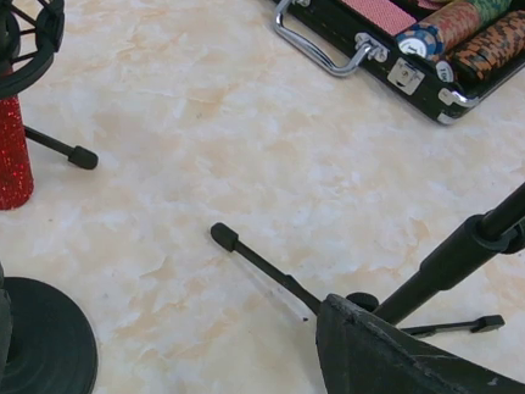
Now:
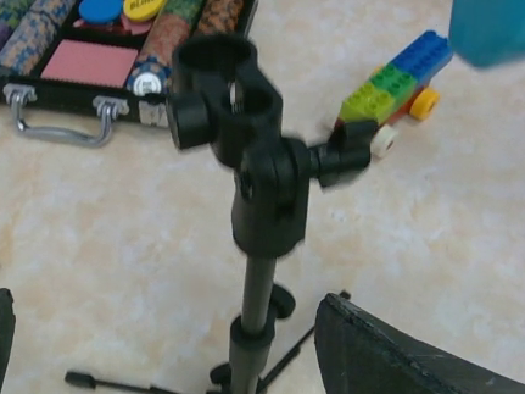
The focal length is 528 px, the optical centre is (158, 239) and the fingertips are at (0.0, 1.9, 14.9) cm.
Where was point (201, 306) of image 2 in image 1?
[357, 250]
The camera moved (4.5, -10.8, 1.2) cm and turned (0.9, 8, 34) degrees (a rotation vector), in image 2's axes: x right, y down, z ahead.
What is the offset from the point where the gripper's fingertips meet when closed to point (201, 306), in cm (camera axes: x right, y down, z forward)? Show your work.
In image 1: (357, 250)
Lens distortion: small
Without the rotation = (357, 250) rotated by (-0.9, -8, -34) degrees = (256, 169)
Parallax in y = 169 - 306 = -137 px
Pixels from centre = 169 - 239 = -70 px
Depth = (focal length · move down - pixels from centre · move ahead) / parallax = (528 · (-10.8) - (-70) · 1.2) / (-137) = (-5702.4 - (-84)) / (-137) = -5618.4 / (-137) = 41.0 cm
Right of the camera = (x - centre x) · depth / focal length = (201 - 158) · 41.0 / 528 = 3.3 cm
Down from the camera = (y - centre y) · depth / focal length = (306 - 239) · 41.0 / 528 = 5.2 cm
Offset = (right, down, depth) - fingertips = (3.3, 5.2, 41.0) - (0.0, 1.9, 14.9) = (3.3, 3.3, 26.1) cm
Is that point where the fingertips would close? no
